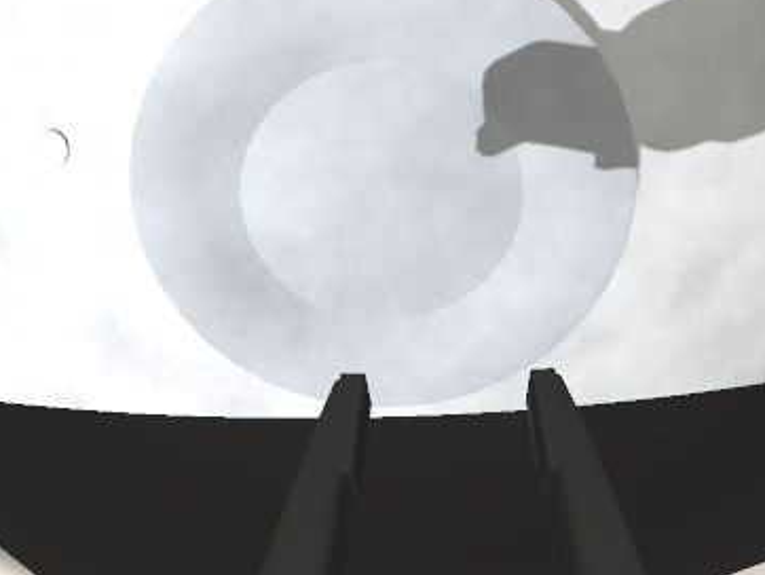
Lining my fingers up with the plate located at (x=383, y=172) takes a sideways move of 3cm left.
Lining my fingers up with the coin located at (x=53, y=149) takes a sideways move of 20cm left.
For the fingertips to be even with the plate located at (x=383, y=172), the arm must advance 12cm.
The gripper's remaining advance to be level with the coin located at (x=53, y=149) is 11cm.
